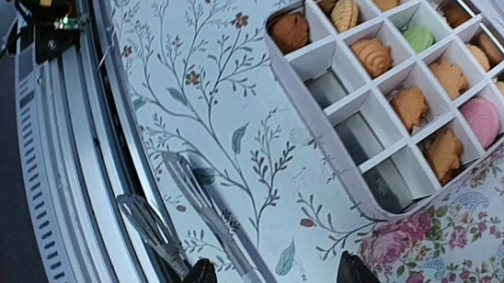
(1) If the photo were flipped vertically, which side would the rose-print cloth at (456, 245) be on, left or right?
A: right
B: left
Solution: A
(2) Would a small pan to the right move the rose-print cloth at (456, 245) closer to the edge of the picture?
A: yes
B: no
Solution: B
